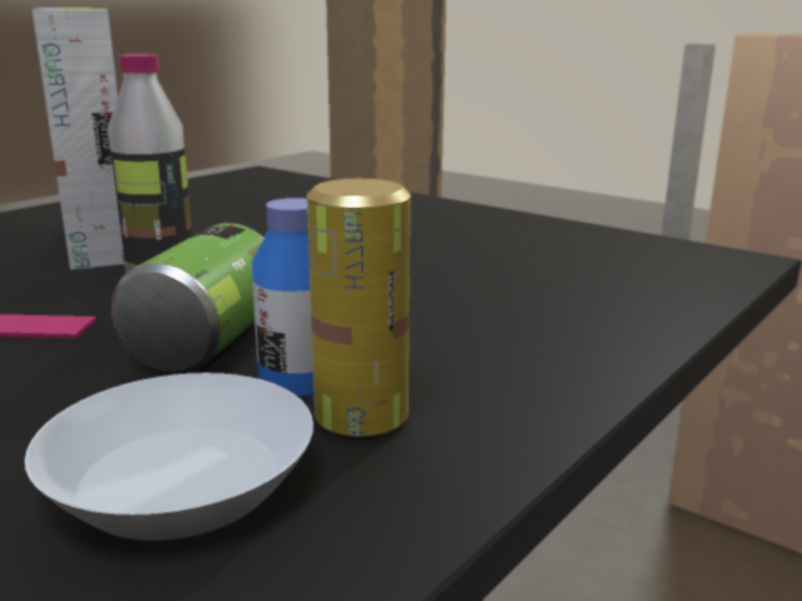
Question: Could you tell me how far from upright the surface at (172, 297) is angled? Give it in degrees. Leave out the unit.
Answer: 0

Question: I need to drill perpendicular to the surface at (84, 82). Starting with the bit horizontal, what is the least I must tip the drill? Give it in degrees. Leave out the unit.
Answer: 0

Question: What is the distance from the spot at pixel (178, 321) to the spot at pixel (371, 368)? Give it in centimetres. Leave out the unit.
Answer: 14.4

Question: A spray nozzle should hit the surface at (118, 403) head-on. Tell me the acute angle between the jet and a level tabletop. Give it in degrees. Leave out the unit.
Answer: 33

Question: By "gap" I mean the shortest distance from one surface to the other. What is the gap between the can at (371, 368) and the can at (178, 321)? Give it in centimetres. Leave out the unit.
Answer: 7.5

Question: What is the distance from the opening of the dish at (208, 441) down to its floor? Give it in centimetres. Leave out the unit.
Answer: 2.5

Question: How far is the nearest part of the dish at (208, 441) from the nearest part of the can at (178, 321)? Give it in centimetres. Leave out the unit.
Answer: 4.4

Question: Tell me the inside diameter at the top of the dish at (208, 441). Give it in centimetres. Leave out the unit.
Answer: 13.0

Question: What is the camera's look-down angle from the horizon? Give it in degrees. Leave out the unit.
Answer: 20

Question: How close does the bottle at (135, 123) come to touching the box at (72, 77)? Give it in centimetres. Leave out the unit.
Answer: 1.3

